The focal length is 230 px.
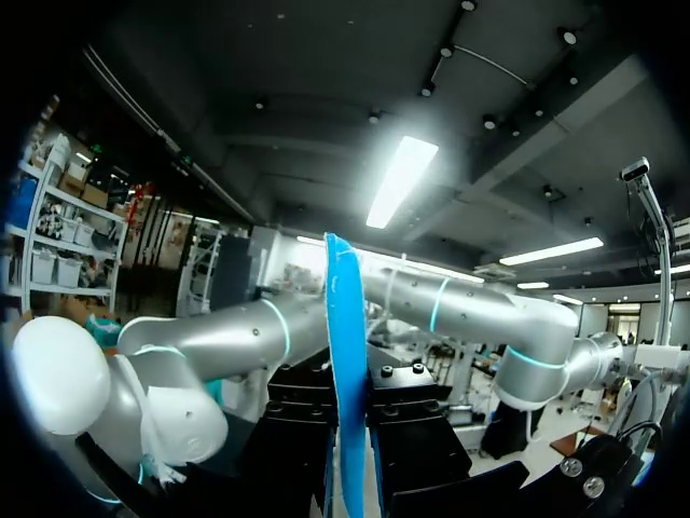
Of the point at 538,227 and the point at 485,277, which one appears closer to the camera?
the point at 538,227

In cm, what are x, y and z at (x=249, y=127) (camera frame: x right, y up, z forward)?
(-116.5, 156.8, 207.1)

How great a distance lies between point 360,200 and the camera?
345.5 cm

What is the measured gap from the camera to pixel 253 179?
3.372 metres

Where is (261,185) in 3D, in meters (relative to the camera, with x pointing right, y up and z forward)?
(-1.572, 1.397, 3.590)

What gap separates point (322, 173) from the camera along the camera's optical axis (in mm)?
2922

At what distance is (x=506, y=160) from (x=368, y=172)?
1.652m

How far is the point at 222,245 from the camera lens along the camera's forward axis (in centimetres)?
170.6

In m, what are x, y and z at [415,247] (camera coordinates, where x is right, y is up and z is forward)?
(1.247, 0.340, 4.316)

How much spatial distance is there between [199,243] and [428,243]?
447.9 centimetres

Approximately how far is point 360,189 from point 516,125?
2.260 meters

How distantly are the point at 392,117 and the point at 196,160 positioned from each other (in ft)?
8.379

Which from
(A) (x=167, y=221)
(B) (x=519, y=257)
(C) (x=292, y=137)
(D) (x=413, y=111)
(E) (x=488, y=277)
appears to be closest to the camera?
(D) (x=413, y=111)

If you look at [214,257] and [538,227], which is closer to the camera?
[538,227]

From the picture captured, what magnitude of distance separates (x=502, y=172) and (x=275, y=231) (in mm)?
4020

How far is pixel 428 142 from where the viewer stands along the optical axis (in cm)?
144.0

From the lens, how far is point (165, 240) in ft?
10.636

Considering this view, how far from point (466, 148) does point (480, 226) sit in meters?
1.632

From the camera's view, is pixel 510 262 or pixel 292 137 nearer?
pixel 292 137

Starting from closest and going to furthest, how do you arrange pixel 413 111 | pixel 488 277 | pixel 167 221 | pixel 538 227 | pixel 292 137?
1. pixel 413 111
2. pixel 292 137
3. pixel 538 227
4. pixel 167 221
5. pixel 488 277

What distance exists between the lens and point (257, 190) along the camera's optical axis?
354.0 centimetres

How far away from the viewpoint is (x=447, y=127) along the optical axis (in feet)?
5.463

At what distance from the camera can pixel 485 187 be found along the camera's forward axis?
6.294 feet
